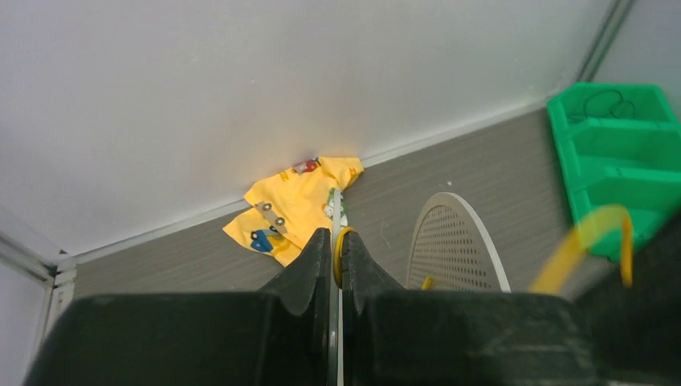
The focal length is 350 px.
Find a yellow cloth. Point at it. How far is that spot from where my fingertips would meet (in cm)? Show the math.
Where the fingertips would meet: at (334, 236), depth: about 14.9 cm
Yellow cloth: at (296, 192), depth: about 66.2 cm
Ahead = object depth - fingertip depth = 66.2 - 14.9 = 51.3 cm
Right of the fingertips: about -8.0 cm
Down from the fingertips: about -2.3 cm
Distance = sqrt(ahead^2 + right^2 + down^2) = sqrt(51.3^2 + (-8.0)^2 + (-2.3)^2) = 52.0 cm
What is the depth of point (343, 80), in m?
0.592
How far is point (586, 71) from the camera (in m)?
0.766
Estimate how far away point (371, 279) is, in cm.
8.8
